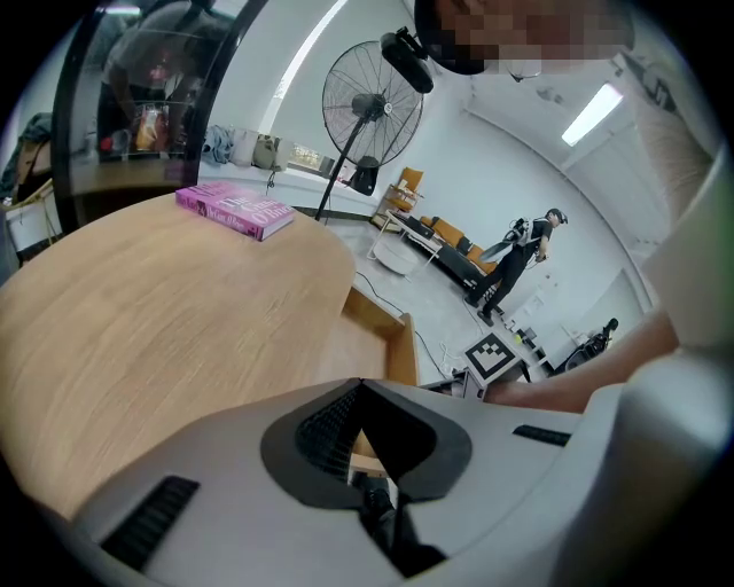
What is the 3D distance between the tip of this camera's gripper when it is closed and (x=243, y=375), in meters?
0.12

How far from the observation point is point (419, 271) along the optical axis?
2.02m

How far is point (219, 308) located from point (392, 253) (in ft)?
4.62

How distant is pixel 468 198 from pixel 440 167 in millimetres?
730

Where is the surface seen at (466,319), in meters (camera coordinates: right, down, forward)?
(1.107, 0.285, 1.660)

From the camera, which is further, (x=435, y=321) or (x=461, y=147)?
(x=461, y=147)

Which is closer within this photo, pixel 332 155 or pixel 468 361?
pixel 468 361

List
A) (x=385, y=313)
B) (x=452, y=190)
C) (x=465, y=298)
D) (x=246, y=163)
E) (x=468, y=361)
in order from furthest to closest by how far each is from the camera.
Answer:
(x=452, y=190) > (x=465, y=298) > (x=246, y=163) > (x=385, y=313) > (x=468, y=361)

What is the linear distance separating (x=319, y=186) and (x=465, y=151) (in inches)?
104.82

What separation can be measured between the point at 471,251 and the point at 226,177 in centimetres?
327.2

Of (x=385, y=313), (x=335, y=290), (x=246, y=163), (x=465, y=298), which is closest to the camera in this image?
(x=335, y=290)

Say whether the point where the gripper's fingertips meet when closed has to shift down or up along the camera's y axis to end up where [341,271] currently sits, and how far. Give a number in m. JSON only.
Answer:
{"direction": "up", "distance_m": 0.097}

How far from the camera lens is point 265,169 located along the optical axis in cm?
98.5

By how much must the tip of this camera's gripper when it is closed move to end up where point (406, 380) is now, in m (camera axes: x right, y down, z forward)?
(0.089, 0.137, 0.236)

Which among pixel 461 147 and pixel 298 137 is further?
pixel 461 147

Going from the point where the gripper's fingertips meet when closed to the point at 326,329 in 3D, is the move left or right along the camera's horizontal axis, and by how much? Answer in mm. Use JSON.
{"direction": "left", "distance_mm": 56}

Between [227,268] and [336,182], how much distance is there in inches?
77.99

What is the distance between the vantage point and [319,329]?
220 mm

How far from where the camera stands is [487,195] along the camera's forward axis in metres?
2.28

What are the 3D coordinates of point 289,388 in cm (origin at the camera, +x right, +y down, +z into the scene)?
(-7.1, 9.4, 15.0)

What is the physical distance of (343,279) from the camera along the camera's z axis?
0.33 meters

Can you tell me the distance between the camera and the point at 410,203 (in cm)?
252.1

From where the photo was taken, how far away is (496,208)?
2276 mm

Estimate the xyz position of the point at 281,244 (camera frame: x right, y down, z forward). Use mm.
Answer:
(-157, -94, 315)

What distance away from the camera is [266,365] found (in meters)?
0.15

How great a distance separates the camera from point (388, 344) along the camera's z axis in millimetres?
476

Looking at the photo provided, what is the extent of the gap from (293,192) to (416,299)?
143.1 cm
